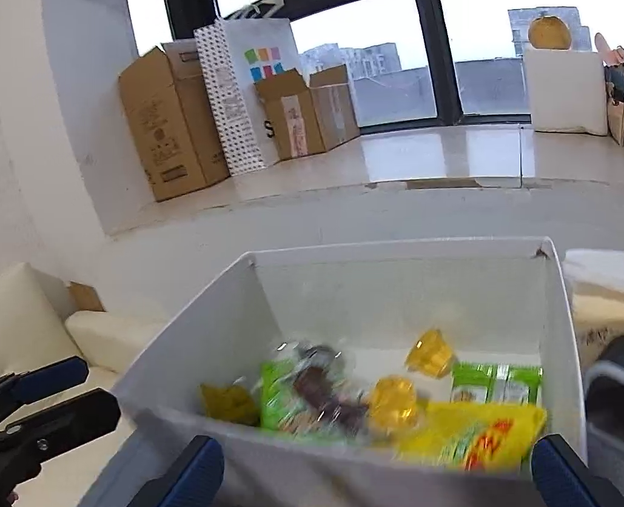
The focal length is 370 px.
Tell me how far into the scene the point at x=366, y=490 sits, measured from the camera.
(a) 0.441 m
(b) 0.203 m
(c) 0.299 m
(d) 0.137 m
(d) 0.137 m
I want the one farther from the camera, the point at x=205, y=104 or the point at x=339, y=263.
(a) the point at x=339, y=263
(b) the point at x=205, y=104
(b) the point at x=205, y=104
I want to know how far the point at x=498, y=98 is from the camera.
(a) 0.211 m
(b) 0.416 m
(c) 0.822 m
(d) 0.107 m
(c) 0.822 m
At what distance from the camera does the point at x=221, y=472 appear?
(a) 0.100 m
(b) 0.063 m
(a) 0.100 m
